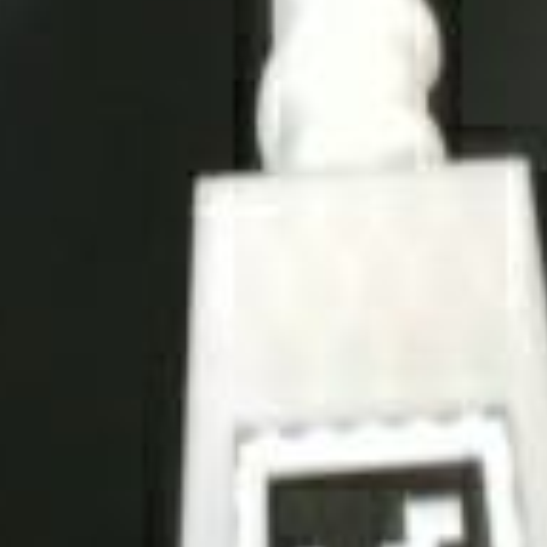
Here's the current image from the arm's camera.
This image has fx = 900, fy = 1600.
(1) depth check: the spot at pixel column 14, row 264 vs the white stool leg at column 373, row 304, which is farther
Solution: The spot at pixel column 14, row 264.
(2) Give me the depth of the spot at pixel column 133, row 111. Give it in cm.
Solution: 16.1 cm.
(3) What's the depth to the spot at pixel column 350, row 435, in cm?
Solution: 7.6 cm.
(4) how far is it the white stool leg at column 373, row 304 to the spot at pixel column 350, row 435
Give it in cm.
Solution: 0.8 cm.
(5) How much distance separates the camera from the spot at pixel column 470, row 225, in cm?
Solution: 8.4 cm.
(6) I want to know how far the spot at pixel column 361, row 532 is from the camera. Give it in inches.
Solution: 2.9 in.
